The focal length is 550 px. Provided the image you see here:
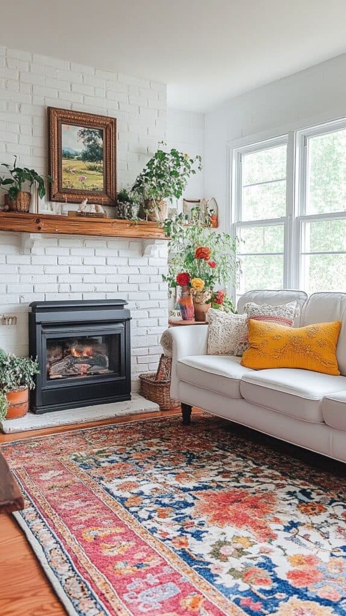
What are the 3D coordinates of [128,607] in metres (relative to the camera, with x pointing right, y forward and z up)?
(-0.14, 1.72, -0.95)

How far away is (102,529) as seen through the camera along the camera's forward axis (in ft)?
7.41

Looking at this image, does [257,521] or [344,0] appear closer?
[257,521]

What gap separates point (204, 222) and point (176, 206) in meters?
0.31

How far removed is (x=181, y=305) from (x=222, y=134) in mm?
1876

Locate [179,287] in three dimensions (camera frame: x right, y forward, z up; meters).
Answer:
(0.06, 5.22, 0.20)

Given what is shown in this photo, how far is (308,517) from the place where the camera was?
7.72 feet

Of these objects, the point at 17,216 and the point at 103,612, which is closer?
the point at 103,612

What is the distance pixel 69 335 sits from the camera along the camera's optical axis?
4.10 m

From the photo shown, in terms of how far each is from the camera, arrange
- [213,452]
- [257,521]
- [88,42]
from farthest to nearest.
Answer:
[88,42]
[213,452]
[257,521]

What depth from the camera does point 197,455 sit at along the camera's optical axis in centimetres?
315

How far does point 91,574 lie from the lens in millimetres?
1914

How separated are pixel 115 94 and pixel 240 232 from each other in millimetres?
1719

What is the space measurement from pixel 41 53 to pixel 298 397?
3108 mm

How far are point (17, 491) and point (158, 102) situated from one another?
150 inches

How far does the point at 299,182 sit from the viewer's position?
14.9 ft

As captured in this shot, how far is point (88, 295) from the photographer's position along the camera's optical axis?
4.37 metres

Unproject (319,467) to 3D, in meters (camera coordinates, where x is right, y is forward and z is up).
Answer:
(0.79, 2.95, -0.86)

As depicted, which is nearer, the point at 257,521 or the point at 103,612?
the point at 103,612

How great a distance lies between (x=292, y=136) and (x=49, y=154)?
6.50ft

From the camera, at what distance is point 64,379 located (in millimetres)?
4121

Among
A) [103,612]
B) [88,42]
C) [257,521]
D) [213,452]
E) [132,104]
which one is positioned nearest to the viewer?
[103,612]

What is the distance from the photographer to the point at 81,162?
429 cm
